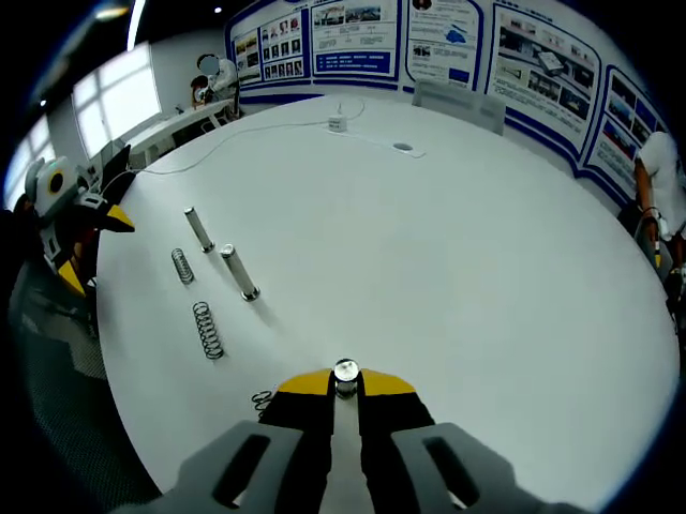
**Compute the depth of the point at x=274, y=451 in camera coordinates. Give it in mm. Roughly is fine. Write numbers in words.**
forty-four millimetres

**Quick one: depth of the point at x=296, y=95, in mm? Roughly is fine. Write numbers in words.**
two thousand four hundred sixty-two millimetres

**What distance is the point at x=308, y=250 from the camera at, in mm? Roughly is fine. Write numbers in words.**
two hundred twenty-four millimetres

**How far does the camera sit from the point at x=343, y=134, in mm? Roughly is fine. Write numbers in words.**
four hundred fifty-five millimetres

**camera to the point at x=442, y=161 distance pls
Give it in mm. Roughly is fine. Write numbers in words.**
three hundred seventy-eight millimetres

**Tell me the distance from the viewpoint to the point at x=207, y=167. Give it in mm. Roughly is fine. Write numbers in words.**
three hundred eighty-one millimetres

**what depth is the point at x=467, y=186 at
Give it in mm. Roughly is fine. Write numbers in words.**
three hundred seventeen millimetres

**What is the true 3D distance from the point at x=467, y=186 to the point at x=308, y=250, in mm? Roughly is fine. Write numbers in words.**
two hundred seventy-eight millimetres

